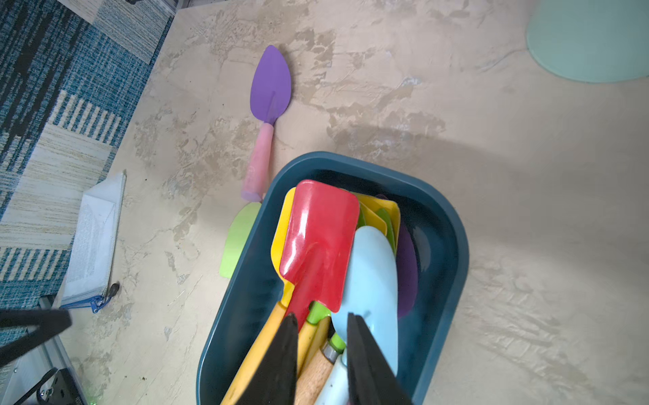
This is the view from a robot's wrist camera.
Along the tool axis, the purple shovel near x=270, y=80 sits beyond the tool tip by 30.4 centimetres.
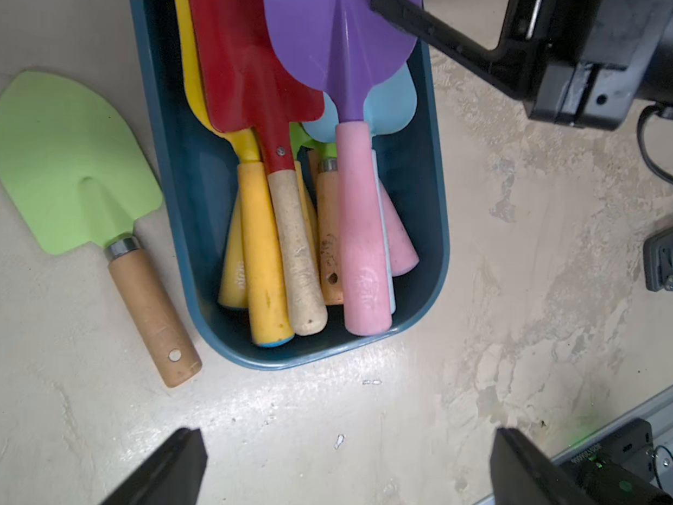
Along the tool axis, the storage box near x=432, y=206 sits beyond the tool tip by 16.5 centimetres.
